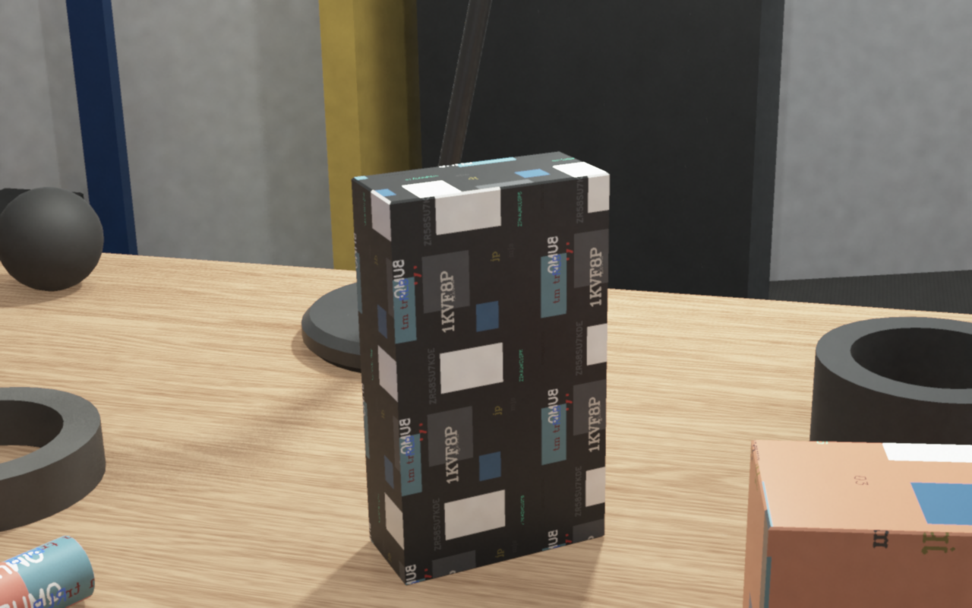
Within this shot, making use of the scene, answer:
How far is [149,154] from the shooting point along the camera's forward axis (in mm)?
3048

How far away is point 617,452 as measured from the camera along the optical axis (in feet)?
2.156

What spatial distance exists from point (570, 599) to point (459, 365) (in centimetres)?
10.1

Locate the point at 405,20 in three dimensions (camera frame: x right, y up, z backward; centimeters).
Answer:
(-13.8, 48.8, -238.9)

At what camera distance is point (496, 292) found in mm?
523

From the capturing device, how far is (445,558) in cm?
55.0

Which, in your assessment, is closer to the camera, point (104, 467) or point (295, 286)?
point (104, 467)

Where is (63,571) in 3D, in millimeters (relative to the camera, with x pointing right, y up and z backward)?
(-159, -101, -522)

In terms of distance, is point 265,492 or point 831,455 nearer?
point 831,455

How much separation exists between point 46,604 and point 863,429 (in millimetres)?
348

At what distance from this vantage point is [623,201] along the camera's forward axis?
2205mm

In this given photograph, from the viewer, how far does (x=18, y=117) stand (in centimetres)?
298.8

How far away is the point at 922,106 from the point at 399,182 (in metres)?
2.932

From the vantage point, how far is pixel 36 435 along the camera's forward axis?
26.44 inches

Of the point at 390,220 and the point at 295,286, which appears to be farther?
the point at 295,286

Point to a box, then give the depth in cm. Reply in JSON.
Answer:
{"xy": [483, 359], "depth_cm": 53.0}

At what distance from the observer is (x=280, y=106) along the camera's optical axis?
119.97 inches

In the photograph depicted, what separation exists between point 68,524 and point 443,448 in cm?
18.1
